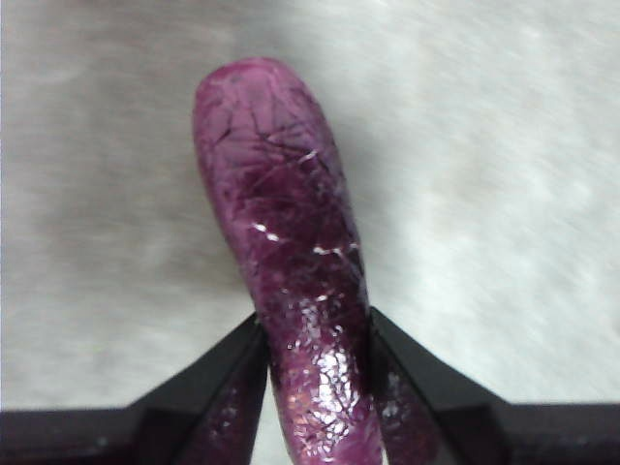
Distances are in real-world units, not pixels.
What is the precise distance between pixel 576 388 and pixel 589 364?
11 mm

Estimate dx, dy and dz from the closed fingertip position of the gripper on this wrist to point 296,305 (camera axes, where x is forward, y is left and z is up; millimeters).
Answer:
(-27, 5, 9)

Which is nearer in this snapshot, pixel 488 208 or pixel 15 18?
pixel 15 18

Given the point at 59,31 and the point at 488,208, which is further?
the point at 488,208

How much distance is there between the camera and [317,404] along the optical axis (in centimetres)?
10.9

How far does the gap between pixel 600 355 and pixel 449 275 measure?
0.075 m

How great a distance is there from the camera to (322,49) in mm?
148

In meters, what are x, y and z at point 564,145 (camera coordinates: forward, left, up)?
(0.167, -0.093, 0.033)

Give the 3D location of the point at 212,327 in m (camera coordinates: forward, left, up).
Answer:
(0.149, 0.035, -0.032)

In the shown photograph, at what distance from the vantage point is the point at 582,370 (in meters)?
0.178

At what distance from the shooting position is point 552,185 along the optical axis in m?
0.167

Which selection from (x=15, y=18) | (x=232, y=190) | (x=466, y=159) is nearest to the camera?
(x=232, y=190)

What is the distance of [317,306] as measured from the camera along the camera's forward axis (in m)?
0.106

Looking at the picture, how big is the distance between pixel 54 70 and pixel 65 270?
0.201 ft

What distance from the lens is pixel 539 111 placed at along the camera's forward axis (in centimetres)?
16.4

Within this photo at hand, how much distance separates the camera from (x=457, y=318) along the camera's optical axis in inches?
6.50

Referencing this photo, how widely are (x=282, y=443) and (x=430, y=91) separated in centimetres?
13.5

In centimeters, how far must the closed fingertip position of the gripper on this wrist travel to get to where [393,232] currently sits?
4.6

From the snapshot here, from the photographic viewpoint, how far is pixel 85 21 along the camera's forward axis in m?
0.134

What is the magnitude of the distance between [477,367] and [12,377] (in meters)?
0.160

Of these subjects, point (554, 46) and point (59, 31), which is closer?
point (59, 31)

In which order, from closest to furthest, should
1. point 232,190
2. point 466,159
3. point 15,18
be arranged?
point 232,190 < point 15,18 < point 466,159

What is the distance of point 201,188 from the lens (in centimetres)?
14.4

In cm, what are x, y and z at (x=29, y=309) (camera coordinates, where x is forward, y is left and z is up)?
(13.8, 9.0, -2.4)

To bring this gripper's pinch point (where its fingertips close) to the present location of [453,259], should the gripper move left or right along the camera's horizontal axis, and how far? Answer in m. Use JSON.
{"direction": "right", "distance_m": 0.051}

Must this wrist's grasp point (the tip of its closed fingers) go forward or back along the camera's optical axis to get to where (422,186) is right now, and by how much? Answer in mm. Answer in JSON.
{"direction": "forward", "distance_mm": 26}

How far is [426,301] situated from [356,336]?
0.196 feet
